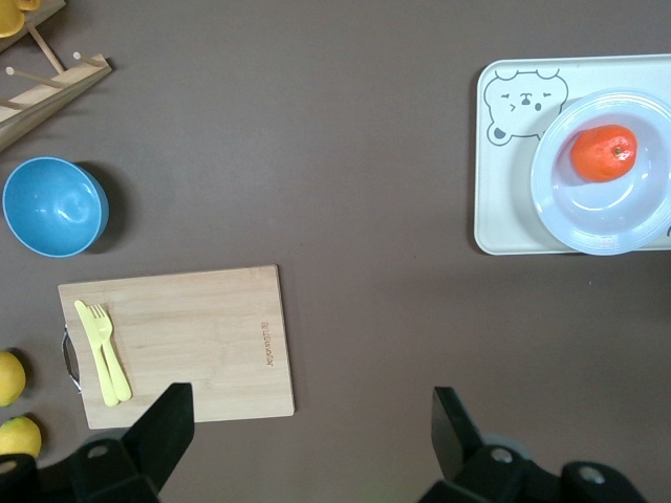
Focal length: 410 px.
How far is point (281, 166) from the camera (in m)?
0.580
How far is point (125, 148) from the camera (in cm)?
57.9
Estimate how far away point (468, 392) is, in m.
0.633
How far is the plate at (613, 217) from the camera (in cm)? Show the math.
True size ≈ 22.7 cm
Edges: (600, 91), (600, 255)
Size in the image = 255 − 91 = 164 px
Distance = focal length × true size / size in the image = 410 × 22.7 / 164 = 56.8 cm
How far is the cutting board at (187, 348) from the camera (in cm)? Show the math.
True size ≈ 32.6 cm
Edges: (76, 358), (285, 340)
Size in the image = √((285 − 76)² + (358 − 340)²) = 210 px
Distance = focal length × true size / size in the image = 410 × 32.6 / 210 = 63.6 cm
